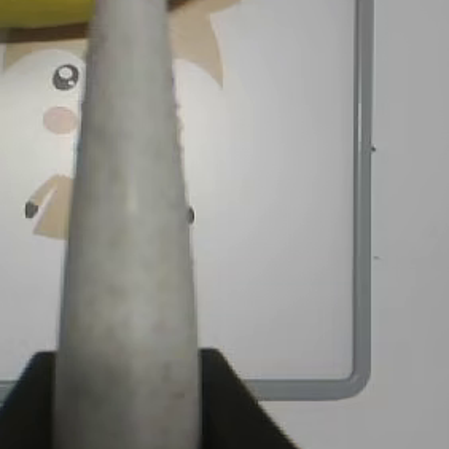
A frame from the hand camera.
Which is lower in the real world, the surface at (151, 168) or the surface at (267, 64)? The surface at (267, 64)
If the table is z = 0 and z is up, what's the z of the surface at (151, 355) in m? 0.222 m
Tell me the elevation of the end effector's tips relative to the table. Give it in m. 0.189 m
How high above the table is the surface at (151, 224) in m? 0.218 m
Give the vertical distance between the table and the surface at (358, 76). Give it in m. 0.000 m
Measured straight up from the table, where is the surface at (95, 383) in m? 0.221 m
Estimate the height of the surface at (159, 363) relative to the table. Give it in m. 0.222 m
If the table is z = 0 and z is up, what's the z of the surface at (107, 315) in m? 0.221 m
